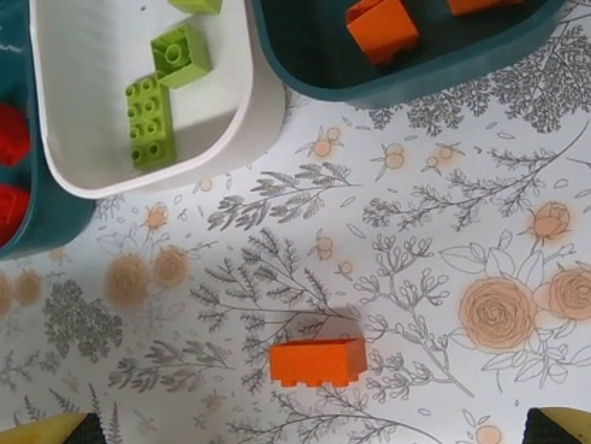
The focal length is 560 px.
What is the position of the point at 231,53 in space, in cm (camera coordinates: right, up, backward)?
(-4.4, 11.5, -38.1)

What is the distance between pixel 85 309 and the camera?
16.81 inches

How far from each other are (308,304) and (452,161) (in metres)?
0.122

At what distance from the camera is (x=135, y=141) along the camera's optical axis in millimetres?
400

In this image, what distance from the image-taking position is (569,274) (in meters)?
0.280

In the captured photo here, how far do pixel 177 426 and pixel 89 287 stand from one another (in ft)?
0.417

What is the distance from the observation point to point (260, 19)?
29.5 centimetres

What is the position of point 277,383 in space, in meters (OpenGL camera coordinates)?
(-0.012, -0.102, -0.349)

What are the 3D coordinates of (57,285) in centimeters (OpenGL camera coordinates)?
(-18.9, -5.1, -44.3)

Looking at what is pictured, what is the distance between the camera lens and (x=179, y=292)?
389mm

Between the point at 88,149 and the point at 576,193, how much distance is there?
312 mm

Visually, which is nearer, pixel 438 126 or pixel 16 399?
pixel 438 126

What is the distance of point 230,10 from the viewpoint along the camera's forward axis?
0.384 metres

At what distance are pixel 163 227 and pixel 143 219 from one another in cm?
2.0

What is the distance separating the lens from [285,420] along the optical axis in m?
0.345

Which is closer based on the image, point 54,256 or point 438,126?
point 438,126

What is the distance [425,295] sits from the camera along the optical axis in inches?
12.29

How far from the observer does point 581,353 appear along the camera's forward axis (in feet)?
0.900

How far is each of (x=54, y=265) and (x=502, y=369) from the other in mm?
343

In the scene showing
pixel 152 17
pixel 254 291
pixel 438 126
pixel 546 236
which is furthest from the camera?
pixel 152 17

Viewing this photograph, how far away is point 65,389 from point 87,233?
12.2cm

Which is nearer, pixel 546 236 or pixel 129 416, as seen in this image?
pixel 546 236

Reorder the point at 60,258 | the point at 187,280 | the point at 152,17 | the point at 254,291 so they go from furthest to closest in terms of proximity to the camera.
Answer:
the point at 60,258
the point at 152,17
the point at 187,280
the point at 254,291
